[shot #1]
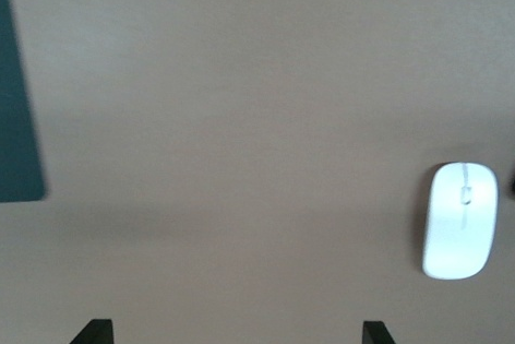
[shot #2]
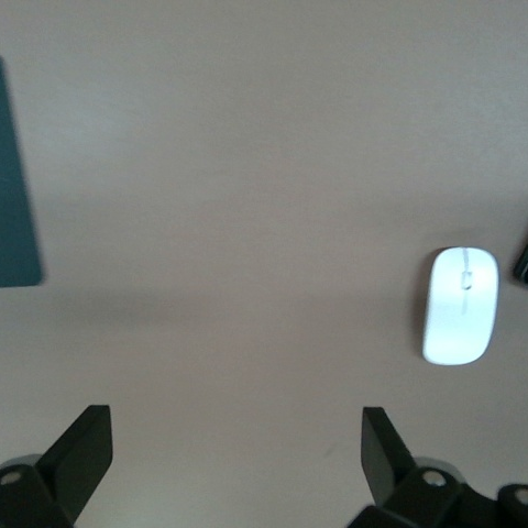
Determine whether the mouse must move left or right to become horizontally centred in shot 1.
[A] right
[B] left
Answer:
B
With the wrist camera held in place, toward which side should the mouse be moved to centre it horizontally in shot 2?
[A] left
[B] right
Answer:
A
